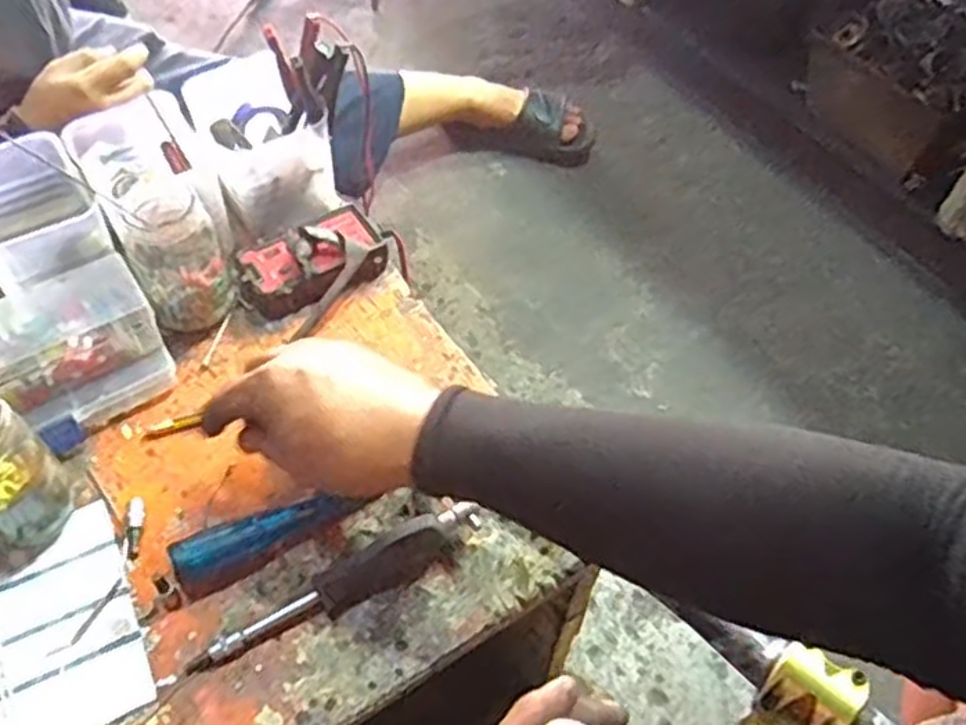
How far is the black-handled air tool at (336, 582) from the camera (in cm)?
52.0
